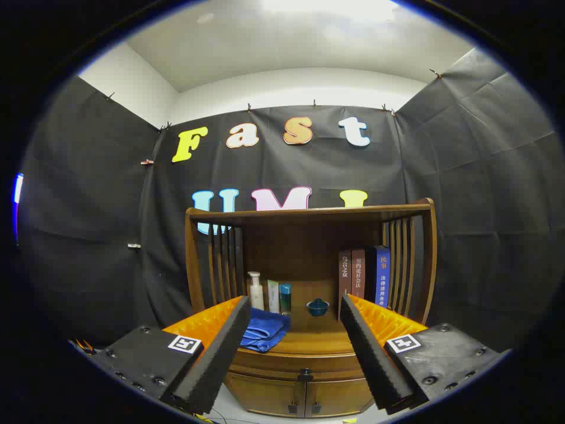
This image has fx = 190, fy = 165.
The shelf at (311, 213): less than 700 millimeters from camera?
Yes.
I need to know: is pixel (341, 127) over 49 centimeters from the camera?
Yes.
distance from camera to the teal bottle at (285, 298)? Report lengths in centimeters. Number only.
56.8
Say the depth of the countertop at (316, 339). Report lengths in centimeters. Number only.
38.5
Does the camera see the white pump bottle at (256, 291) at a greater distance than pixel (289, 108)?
No.
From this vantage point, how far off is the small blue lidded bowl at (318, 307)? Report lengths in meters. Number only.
0.538
